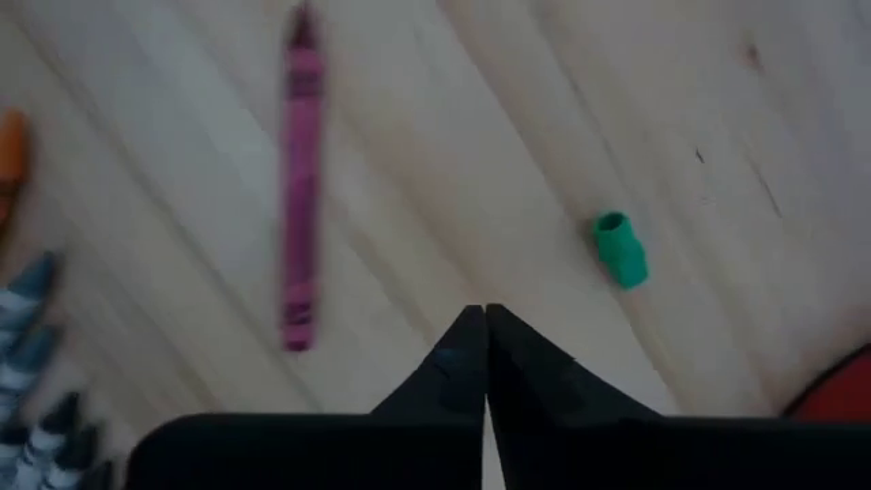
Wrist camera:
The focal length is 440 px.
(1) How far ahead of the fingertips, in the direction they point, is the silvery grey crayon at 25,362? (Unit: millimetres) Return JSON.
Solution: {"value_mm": 10}
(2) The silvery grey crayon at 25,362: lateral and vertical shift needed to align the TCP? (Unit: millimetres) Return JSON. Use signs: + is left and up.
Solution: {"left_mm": 130, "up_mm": -20}
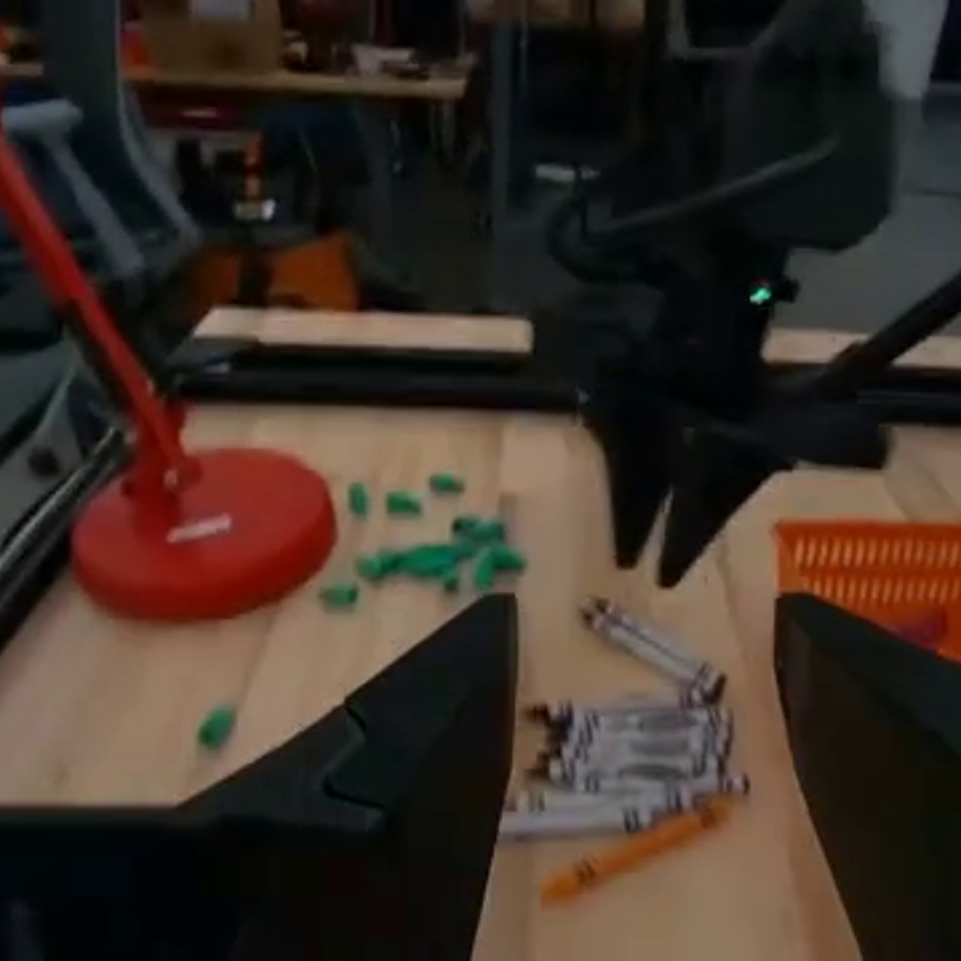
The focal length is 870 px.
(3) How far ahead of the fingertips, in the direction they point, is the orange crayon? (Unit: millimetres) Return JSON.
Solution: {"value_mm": 203}
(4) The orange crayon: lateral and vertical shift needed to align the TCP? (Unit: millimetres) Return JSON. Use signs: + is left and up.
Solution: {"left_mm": -29, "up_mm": -210}
